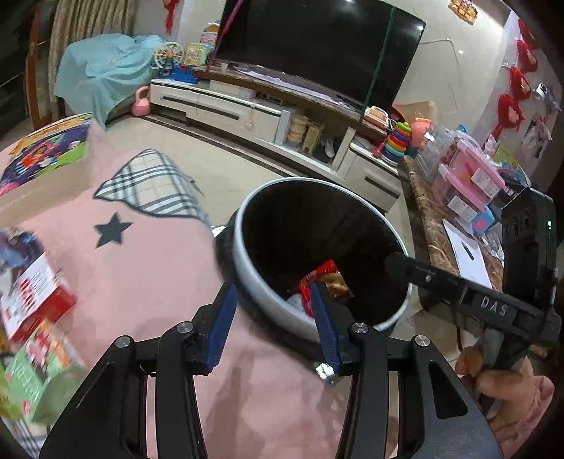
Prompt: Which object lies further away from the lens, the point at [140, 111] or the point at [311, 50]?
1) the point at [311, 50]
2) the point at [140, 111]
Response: 2

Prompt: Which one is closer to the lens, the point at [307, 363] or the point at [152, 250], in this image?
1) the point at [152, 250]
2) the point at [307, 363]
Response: 2

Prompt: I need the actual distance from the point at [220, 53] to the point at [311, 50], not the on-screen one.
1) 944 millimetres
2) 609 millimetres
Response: 2

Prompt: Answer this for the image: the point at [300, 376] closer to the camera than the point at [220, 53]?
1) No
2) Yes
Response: 2

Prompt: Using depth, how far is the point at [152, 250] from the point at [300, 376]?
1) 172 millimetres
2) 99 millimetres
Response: 1

